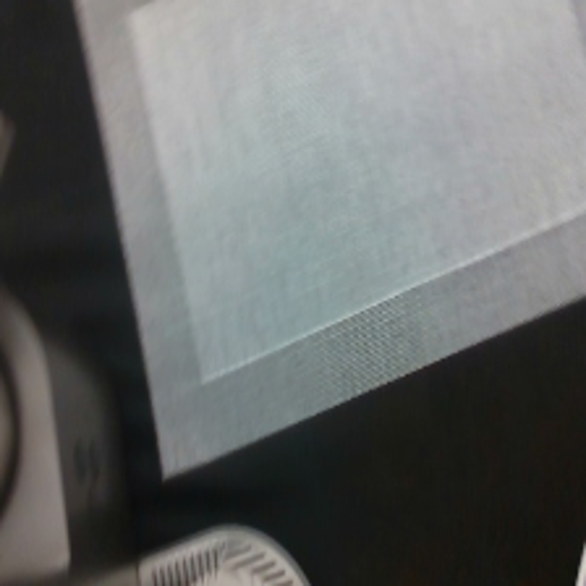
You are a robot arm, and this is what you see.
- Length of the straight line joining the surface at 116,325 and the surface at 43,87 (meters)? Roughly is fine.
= 0.15
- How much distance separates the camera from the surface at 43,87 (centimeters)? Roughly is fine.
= 55
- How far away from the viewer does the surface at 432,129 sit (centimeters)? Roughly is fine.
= 52
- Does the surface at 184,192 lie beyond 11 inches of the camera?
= yes
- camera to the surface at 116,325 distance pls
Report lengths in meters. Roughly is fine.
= 0.52
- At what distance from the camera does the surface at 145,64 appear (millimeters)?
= 547
